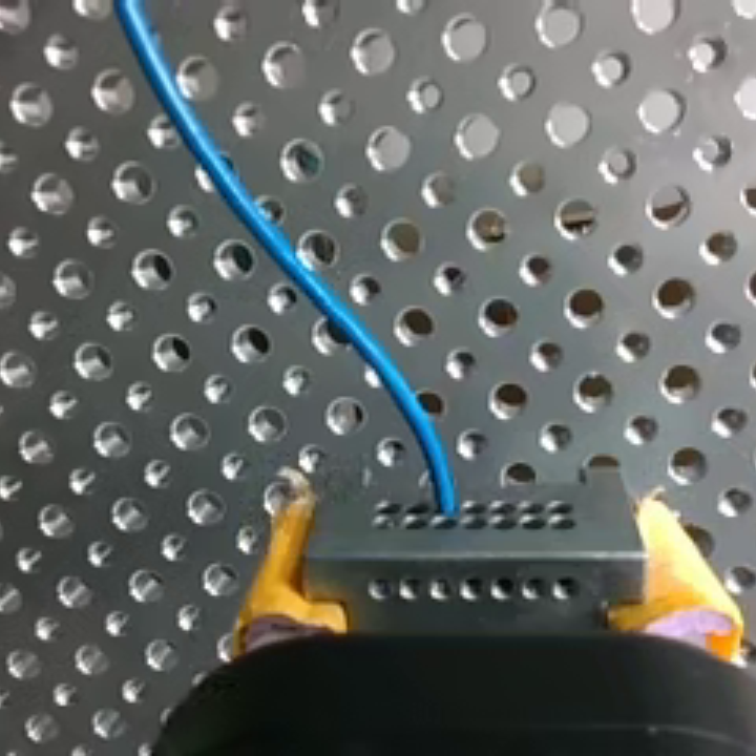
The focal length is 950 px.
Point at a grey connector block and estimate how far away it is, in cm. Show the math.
Pixel: (521, 565)
Endpoints: (305, 571), (642, 548)
Size in the image = √((642 − 305)² + (571 − 548)²) = 338 px
Physical size ≈ 4.3 cm
Depth = focal length × physical size ÷ size in the image = 950 × 4.3 ÷ 338 = 12.1 cm
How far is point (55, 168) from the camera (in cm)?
22.1
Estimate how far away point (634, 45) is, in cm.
20.1
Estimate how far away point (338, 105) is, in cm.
21.4
